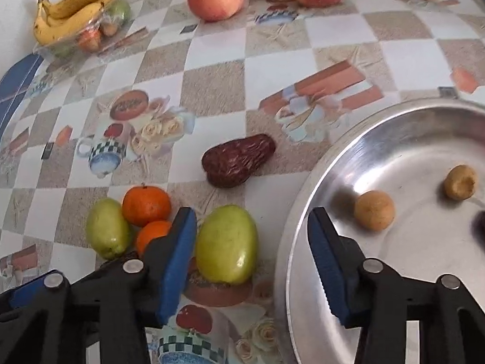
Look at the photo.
**What would the dark wrinkled date at (229,164) measure tip to tip?
1: 2.1 inches
2: 1.2 inches
3: 3.6 inches**
1: 2.1 inches

**how wide would u say the dark wrinkled date at (229,164) is
1: 3.8 inches
2: 1.1 inches
3: 2.1 inches**
2: 1.1 inches

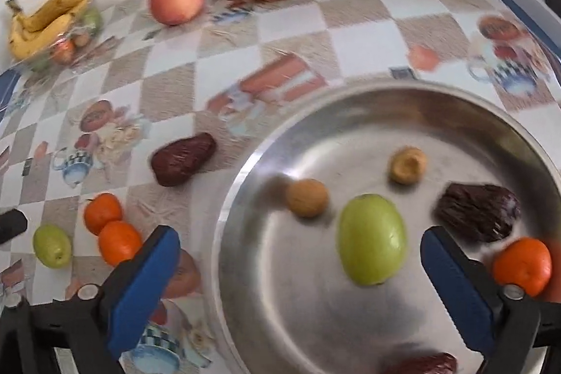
**how wide would u say the wrinkled brown date at (175,162) is
1: 1.1 inches
2: 0.2 inches
3: 0.3 inches
4: 0.6 inches**
1: 1.1 inches

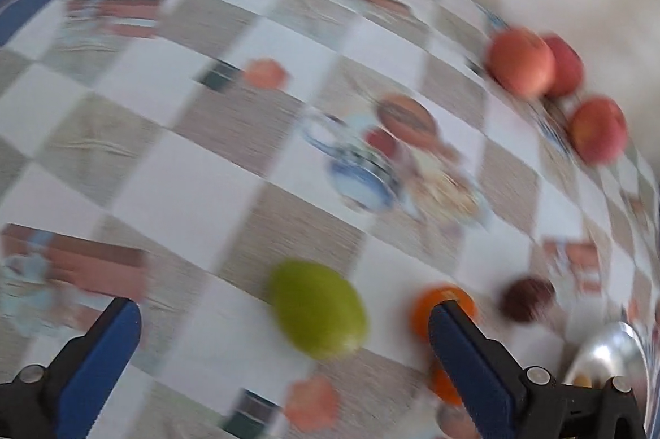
**how wide would u say the green fruit at (321,314) is
1: 4.9 inches
2: 1.5 inches
3: 2.7 inches
4: 8.8 inches**
2: 1.5 inches

